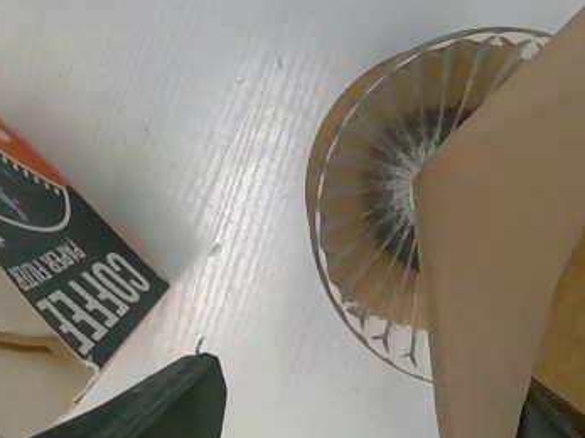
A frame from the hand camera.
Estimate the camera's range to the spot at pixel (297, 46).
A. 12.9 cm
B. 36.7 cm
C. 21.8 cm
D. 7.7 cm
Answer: B. 36.7 cm
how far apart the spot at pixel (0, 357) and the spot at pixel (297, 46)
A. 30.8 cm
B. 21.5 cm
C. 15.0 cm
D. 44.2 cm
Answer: B. 21.5 cm
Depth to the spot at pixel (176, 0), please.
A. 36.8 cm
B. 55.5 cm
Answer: A. 36.8 cm
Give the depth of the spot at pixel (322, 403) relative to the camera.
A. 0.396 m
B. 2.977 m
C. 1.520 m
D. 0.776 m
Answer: A. 0.396 m
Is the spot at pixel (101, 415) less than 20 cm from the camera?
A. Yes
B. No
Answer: A. Yes
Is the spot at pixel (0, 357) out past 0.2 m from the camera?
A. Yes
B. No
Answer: A. Yes
